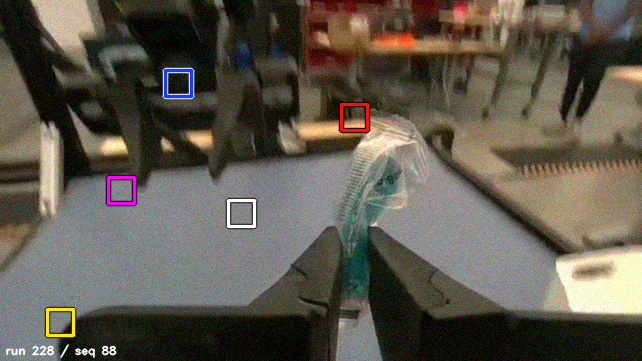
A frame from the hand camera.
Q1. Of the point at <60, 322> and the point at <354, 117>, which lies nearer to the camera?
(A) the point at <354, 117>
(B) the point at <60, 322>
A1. (B)

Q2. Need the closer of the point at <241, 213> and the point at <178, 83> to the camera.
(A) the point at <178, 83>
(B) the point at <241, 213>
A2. (A)

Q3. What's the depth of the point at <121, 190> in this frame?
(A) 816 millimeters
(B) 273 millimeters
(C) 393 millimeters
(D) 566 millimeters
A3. (D)

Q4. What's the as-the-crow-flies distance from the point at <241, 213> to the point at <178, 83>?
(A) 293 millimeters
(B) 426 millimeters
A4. (A)

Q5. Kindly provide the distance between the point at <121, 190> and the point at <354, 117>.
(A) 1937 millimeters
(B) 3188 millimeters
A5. (A)

